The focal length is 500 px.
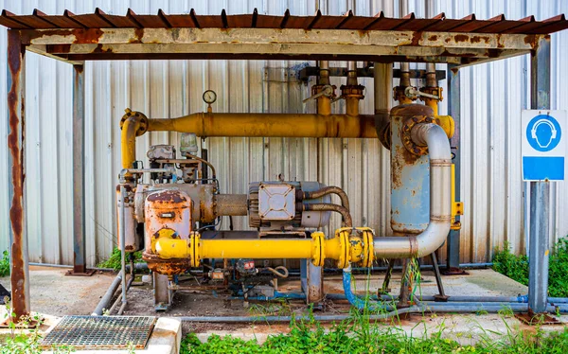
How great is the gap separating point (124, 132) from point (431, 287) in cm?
418

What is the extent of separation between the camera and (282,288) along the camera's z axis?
6.15 metres

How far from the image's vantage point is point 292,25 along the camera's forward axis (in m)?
4.52

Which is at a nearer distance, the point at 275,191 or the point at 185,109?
the point at 275,191

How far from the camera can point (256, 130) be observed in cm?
627

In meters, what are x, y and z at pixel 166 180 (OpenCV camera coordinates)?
(-1.44, 0.04, 6.15)

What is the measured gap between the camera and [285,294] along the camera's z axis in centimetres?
548

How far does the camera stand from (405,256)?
4.76 m

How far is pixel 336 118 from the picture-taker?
634 cm

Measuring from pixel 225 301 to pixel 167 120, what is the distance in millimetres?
2302

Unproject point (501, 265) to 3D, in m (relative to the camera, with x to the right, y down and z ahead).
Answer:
(3.15, 1.28, 7.30)

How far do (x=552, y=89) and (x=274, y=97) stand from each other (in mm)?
4221

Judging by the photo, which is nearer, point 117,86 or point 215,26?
point 215,26

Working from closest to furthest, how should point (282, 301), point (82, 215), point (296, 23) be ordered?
point (296, 23) → point (282, 301) → point (82, 215)

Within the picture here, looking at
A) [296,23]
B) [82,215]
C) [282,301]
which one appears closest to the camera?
[296,23]

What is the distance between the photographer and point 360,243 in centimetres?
466

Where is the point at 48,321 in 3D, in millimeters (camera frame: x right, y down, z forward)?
(-2197, 1348, 4699)

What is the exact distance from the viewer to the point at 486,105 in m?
7.36

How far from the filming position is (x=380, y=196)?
7.17 m

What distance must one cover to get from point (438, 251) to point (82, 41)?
5413 mm

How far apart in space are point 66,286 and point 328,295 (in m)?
3.25

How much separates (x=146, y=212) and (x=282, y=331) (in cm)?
173

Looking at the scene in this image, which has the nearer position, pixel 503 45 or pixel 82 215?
pixel 503 45
